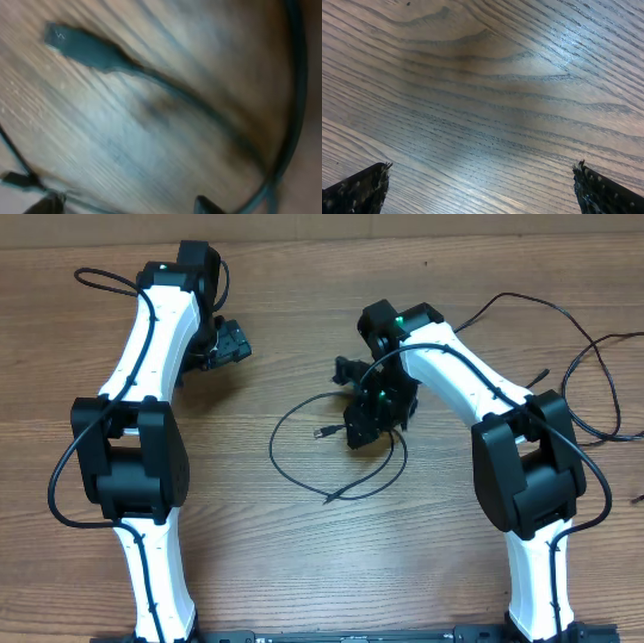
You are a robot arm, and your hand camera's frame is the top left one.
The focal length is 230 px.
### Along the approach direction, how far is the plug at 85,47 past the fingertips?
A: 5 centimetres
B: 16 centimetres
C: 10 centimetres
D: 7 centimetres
A

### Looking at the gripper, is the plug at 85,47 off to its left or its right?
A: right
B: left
B

